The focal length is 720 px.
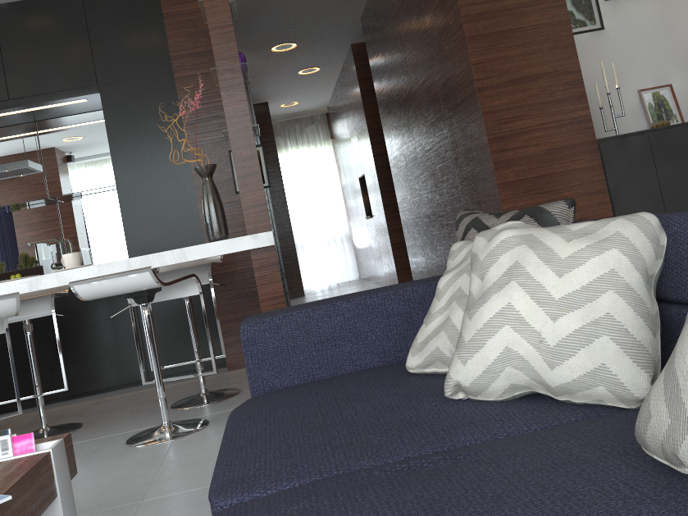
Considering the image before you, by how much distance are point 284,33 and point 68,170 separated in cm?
241

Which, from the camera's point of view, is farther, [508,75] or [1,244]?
[1,244]

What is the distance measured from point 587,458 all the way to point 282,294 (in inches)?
85.1

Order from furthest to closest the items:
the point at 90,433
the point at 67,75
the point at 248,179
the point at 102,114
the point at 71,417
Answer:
the point at 102,114 > the point at 67,75 > the point at 71,417 > the point at 90,433 > the point at 248,179

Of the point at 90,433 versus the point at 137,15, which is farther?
the point at 137,15

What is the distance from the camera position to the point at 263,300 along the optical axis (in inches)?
123

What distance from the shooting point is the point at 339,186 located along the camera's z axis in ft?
34.8

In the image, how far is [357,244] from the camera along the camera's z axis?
1014 cm

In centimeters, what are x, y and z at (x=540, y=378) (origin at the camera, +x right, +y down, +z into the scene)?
(36, 22, 136)

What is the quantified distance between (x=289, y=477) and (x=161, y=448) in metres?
1.79

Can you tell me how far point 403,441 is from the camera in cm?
134

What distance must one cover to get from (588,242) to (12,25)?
167 inches

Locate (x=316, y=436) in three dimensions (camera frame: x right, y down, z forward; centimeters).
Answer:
(-5, 35, 146)

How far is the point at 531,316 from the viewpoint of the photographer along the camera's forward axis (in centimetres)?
138

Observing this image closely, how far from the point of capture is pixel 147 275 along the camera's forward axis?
287 cm

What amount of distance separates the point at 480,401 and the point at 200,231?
11.0ft

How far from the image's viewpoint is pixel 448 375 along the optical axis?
4.85 ft

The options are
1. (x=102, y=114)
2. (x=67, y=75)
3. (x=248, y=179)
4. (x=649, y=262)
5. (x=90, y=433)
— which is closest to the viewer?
(x=649, y=262)

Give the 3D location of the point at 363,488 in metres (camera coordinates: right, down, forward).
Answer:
(0.03, 0.34, 1.11)

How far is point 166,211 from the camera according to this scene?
4.57 m

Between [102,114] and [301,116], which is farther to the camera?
[301,116]

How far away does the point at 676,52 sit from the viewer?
4.15 m

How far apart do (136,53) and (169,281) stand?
7.14 ft
